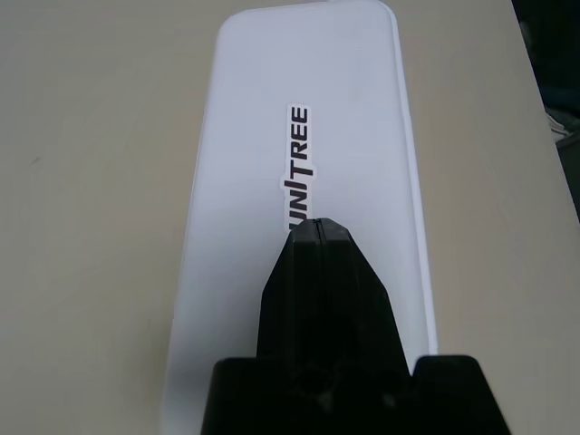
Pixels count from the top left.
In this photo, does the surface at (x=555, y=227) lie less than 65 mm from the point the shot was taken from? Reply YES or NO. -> NO
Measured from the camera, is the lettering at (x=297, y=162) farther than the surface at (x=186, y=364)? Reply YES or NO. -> YES
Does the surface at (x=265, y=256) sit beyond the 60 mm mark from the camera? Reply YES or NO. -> YES
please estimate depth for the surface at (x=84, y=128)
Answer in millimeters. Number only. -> 181
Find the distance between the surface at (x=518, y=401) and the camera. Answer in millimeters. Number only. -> 115
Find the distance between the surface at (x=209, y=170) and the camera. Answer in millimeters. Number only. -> 141
